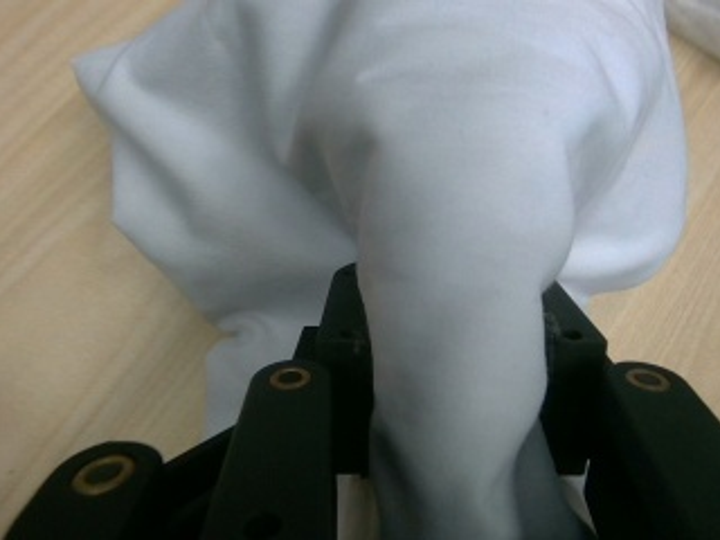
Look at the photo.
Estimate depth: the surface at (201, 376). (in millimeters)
around 152 millimeters
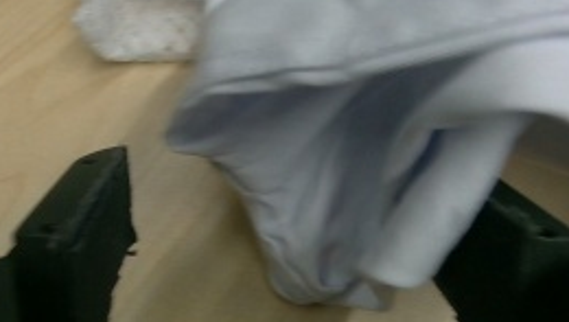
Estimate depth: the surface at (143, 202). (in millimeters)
around 129 millimeters
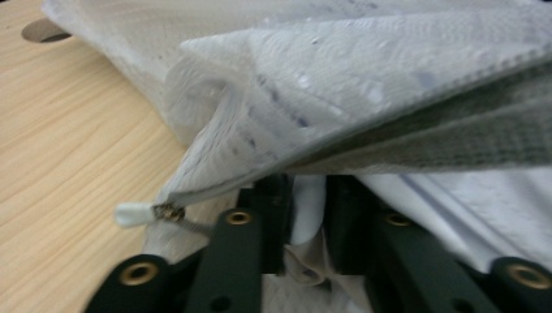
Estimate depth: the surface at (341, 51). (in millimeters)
around 62 millimeters
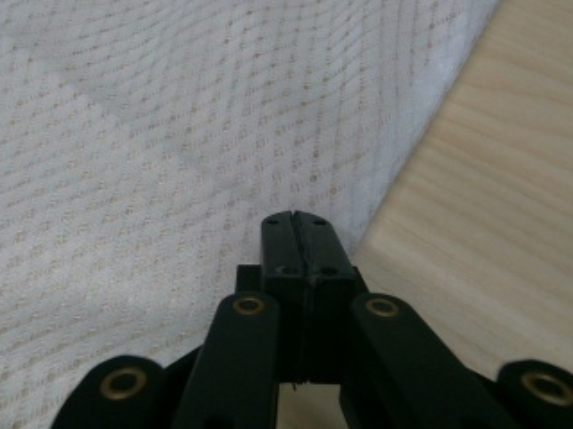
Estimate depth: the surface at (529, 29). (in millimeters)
around 156 millimeters
